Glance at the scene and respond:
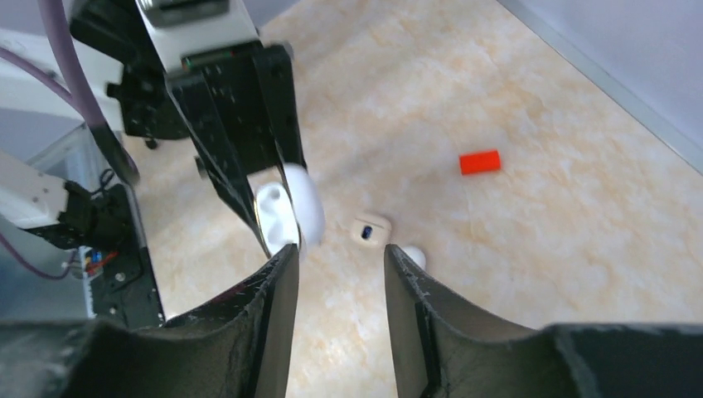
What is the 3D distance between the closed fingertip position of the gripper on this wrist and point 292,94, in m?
0.12

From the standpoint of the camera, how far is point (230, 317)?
75 mm

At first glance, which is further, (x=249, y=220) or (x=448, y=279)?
(x=448, y=279)

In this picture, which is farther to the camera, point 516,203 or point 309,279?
point 309,279

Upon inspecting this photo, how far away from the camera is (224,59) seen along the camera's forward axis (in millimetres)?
208

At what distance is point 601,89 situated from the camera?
477mm

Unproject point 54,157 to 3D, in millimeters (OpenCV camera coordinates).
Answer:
(-633, -93, 753)

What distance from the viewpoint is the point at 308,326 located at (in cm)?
47.9

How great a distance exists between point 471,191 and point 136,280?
541 mm

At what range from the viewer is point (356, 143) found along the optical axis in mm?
554

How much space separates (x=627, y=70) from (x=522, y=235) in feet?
0.86

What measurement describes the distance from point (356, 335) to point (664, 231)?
1.237 feet

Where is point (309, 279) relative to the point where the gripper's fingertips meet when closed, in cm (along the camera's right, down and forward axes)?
(-5.5, 8.9, 35.2)

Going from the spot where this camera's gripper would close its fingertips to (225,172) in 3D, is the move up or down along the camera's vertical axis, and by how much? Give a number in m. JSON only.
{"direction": "up", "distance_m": 0.038}

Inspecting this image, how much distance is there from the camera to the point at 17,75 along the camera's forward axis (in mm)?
268

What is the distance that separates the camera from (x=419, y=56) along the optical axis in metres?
0.58

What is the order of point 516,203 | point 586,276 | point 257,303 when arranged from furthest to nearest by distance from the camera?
point 516,203, point 586,276, point 257,303

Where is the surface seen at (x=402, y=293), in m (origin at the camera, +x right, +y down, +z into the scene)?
(0.014, 0.025, 0.096)

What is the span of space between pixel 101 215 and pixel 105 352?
0.67 meters

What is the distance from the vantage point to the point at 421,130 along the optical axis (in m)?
0.53

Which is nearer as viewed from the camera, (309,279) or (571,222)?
(571,222)

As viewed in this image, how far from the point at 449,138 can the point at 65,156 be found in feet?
2.54

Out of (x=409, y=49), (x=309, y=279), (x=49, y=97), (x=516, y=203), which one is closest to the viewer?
(x=49, y=97)

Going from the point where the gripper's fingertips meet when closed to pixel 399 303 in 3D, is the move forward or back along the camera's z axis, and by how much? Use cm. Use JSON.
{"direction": "back", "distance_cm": 4.9}

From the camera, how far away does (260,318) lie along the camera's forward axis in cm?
8.0

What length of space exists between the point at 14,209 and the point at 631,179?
76.7 centimetres

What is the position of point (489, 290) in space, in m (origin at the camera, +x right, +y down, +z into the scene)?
(0.166, 0.107, 0.431)
